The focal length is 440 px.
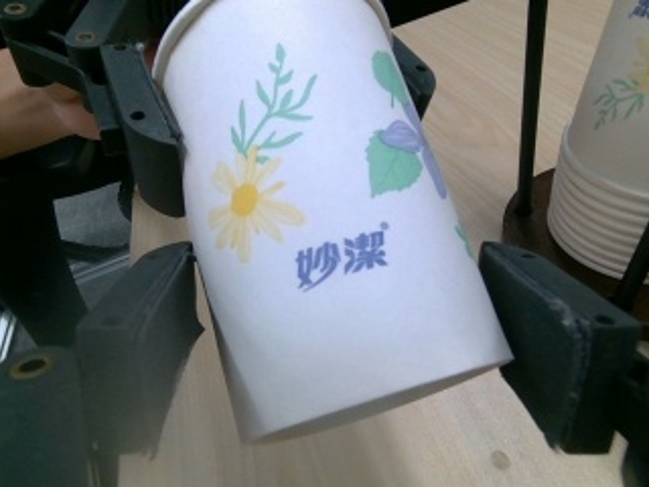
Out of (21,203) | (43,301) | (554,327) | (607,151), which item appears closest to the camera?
(554,327)

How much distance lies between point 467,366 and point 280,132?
0.050 m

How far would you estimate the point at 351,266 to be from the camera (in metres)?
0.072

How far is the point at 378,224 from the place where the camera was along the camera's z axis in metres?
0.074

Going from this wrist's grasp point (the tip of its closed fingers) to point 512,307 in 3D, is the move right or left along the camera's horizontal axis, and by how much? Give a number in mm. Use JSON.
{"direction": "right", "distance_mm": 32}

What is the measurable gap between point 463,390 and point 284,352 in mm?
135

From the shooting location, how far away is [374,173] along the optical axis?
0.253 ft

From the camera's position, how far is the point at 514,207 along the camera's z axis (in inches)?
9.19

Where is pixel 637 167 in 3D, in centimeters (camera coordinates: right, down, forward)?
(10.9, -2.6, 15.9)

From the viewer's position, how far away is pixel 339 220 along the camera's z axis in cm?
7.4

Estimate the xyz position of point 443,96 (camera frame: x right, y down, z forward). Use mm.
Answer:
(92, -115, 349)

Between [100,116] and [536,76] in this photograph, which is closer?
[100,116]

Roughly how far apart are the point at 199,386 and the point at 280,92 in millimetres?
170

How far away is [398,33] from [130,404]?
468 mm

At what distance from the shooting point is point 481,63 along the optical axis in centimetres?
37.0

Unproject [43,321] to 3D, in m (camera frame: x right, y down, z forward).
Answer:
(-0.280, 0.078, 0.421)

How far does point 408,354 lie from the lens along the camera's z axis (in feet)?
0.228

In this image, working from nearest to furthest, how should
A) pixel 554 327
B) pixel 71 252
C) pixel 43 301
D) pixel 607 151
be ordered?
pixel 554 327
pixel 607 151
pixel 43 301
pixel 71 252

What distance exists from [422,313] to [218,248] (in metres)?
0.039

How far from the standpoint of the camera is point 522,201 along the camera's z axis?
0.739 feet

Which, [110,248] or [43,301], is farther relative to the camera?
[110,248]

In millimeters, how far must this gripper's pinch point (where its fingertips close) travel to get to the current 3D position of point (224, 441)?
118

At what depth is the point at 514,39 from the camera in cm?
38.8

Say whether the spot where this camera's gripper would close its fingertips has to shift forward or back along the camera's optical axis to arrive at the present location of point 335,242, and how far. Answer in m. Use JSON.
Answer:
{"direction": "back", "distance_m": 0.039}

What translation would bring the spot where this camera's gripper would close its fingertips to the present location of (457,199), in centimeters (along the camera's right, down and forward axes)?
(7.6, -3.2, 15.1)

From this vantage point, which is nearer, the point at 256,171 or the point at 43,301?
the point at 256,171

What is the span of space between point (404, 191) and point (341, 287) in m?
0.021
